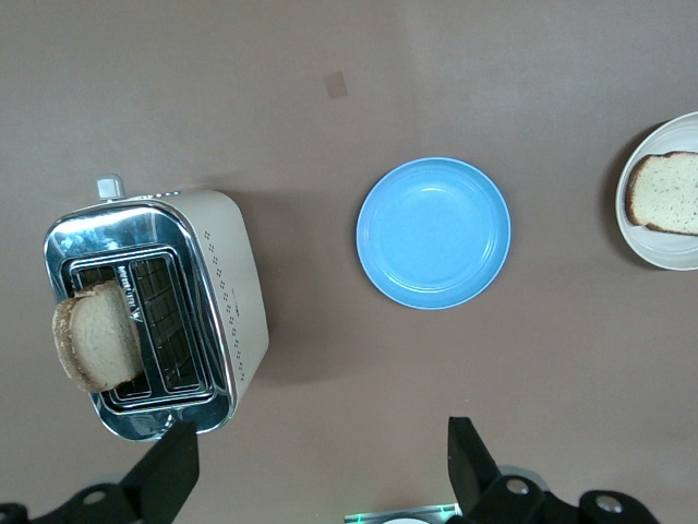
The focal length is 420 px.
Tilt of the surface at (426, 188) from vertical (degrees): 84°
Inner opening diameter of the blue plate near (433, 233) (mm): 186 millimeters
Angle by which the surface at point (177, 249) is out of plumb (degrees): 82°
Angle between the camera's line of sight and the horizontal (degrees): 77°
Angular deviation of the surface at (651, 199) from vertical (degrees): 89°
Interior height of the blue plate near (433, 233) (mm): 13 millimeters
